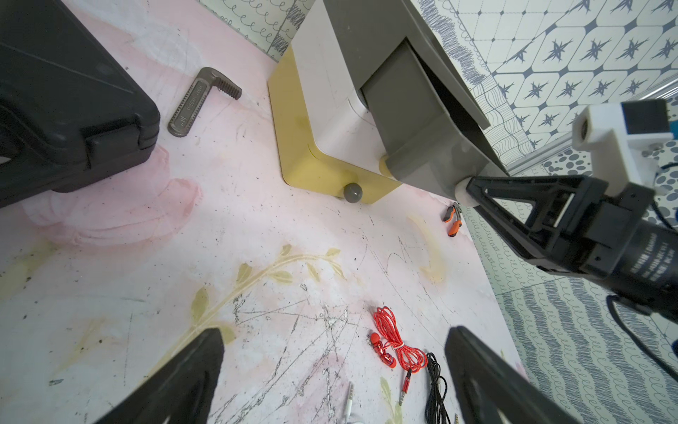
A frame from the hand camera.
jaw alignment to the tied red coil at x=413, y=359: right: 113mm; down: 250mm
the tied red coil along-axis offset from fingertips: 149mm
